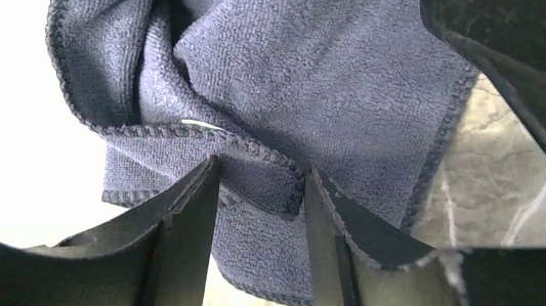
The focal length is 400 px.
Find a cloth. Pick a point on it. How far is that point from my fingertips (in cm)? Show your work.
Where the fingertips would meet: pixel (261, 170), depth ≈ 14.9 cm
Cloth: pixel (234, 14), depth ≈ 12.7 cm
Ahead = object depth - fingertip depth = 12.7 - 14.9 = -2.2 cm
Right of the fingertips ≈ -0.8 cm
Down from the fingertips ≈ -5.2 cm
Distance = sqrt(ahead^2 + right^2 + down^2) = sqrt((-2.2)^2 + (-0.8)^2 + (-5.2)^2) = 5.7 cm
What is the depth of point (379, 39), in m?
0.135
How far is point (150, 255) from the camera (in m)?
0.072
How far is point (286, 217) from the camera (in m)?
0.153
